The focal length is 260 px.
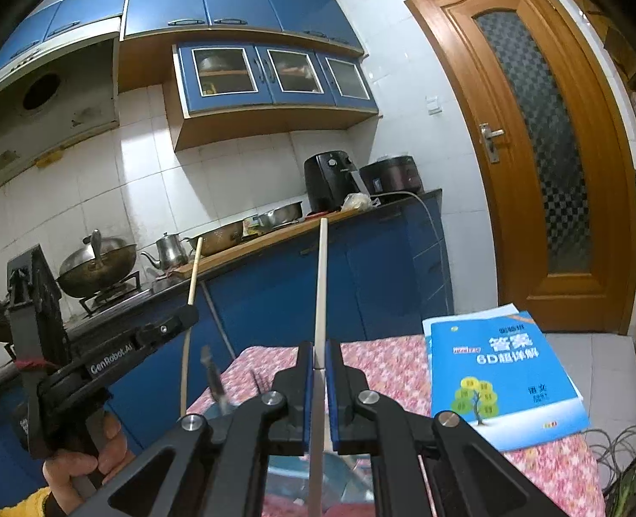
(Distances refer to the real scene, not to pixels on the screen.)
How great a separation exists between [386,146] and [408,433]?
5.290 ft

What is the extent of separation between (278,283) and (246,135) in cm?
87.1

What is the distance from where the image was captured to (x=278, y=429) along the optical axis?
0.212 feet

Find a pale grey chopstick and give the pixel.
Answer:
(321,283)

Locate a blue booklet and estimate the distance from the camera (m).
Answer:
(503, 376), 0.244 m

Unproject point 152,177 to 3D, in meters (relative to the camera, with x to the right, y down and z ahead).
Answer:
(-0.711, -0.367, 0.930)

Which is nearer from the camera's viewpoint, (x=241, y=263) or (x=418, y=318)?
(x=241, y=263)

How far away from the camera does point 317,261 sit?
2.655ft

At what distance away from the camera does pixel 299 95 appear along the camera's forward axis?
3.341 feet

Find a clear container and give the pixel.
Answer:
[298, 479]

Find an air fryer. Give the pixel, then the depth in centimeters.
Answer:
(330,179), 110.1 centimeters

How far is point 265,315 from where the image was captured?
0.699 m

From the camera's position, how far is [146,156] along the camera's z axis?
35.72 inches

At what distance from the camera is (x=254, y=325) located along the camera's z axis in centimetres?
67.7

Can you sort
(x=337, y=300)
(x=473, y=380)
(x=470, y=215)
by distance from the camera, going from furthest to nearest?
(x=470, y=215) → (x=337, y=300) → (x=473, y=380)

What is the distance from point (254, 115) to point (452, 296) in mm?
1412

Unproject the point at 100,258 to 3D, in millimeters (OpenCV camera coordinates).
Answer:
(-586, -16, 526)

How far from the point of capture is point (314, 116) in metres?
1.200

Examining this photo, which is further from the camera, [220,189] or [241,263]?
[220,189]

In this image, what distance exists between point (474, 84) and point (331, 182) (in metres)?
0.845

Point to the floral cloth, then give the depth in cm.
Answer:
[383,360], 38.5 cm

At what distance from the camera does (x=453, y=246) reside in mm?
1332
